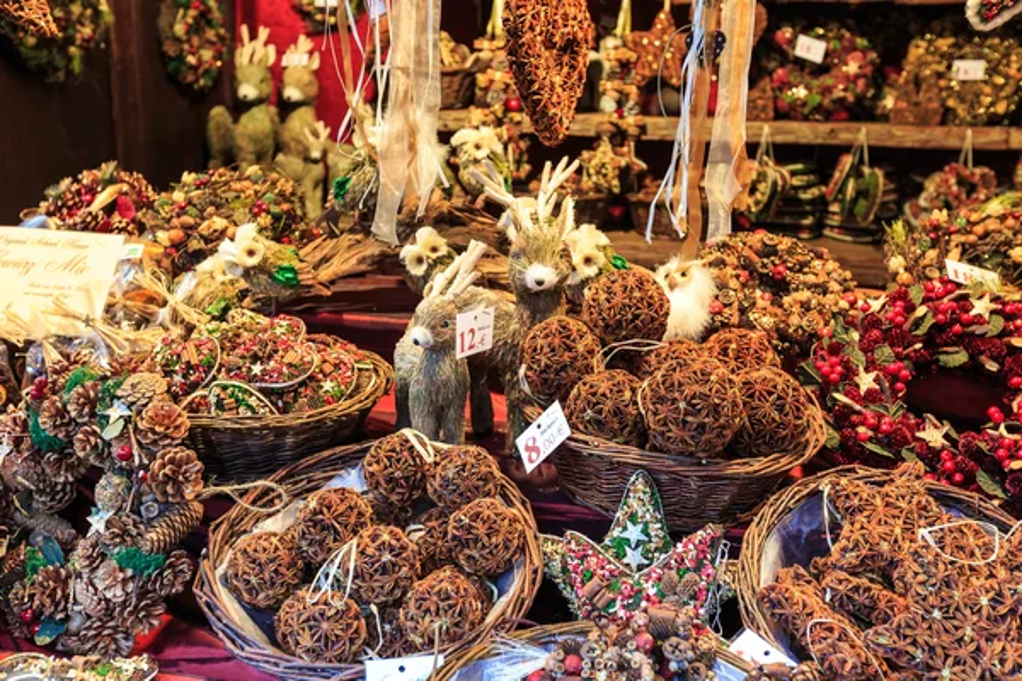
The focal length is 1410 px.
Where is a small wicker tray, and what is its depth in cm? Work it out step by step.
Pixel: (285, 431)
Endpoints: (201, 460), (389, 390)
Span in pixels = √((389 - 201)² + (460 - 390)²) = 201 px
Actual span ≈ 25.5 cm
Distance = focal length × actual span / span in pixels = 1410 × 25.5 / 201 = 178.9 cm
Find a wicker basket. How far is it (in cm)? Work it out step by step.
Pixel: (677, 475)
Endpoints: (557, 475), (809, 458)
Span in pixels = √((809 - 557)² + (475 - 458)²) = 253 px
Actual span ≈ 29.4 cm
Distance = focal length × actual span / span in pixels = 1410 × 29.4 / 253 = 163.8 cm
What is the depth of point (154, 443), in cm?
165.1
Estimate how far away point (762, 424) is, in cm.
162.3
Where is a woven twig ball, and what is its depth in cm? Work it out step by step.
Pixel: (690, 409)
Endpoints: (646, 424), (738, 394)
Span in pixels = √((738 - 646)² + (424 - 394)²) = 97 px
Actual span ≈ 10.9 cm
Distance = focal length × actual span / span in pixels = 1410 × 10.9 / 97 = 158.4 cm
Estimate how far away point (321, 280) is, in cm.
215.3
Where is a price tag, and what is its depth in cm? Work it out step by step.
Pixel: (542, 436)
Endpoints: (525, 470), (562, 411)
Span in pixels = √((562 - 525)² + (470 - 411)²) = 70 px
Actual span ≈ 8.3 cm
Distance = focal length × actual span / span in pixels = 1410 × 8.3 / 70 = 167.2 cm
